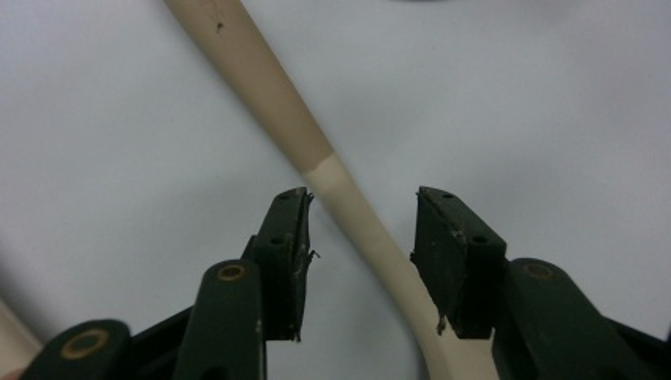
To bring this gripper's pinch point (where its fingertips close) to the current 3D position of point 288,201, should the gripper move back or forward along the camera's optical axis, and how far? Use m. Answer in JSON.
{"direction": "back", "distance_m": 0.020}

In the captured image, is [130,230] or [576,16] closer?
[130,230]

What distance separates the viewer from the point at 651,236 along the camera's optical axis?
0.485 feet

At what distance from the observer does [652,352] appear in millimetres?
58

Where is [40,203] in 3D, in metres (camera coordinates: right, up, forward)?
(-0.105, -0.005, 0.121)

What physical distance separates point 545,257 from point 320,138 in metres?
0.105

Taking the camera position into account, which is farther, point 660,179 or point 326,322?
point 660,179

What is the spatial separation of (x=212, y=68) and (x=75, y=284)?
9.2 cm

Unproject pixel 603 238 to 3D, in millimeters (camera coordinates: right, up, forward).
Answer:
(114, -20, 145)

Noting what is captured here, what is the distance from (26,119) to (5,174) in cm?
2.1

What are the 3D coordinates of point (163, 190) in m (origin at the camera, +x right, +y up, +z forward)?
(-0.063, 0.000, 0.126)

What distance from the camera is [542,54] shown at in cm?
14.8

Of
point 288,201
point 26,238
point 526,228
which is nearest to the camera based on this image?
point 288,201

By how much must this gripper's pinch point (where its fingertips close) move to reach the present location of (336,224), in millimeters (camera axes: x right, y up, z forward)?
(-9, -5, 19)

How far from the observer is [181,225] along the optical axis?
0.126m

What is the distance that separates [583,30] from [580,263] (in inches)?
4.02

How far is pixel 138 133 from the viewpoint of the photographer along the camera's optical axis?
0.127 metres

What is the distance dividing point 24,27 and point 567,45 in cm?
21.7

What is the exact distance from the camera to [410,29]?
142mm

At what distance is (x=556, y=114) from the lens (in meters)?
0.147

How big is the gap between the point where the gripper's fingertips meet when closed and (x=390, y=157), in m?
0.033

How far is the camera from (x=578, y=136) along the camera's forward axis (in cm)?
14.7

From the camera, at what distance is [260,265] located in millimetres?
71

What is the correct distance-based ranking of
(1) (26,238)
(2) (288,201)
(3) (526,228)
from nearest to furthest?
(2) (288,201) → (1) (26,238) → (3) (526,228)

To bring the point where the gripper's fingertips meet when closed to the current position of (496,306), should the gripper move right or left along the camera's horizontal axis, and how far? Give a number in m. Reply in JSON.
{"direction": "right", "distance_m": 0.024}

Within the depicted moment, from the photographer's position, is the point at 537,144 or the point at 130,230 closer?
the point at 130,230

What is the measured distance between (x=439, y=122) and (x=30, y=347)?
16.5 centimetres
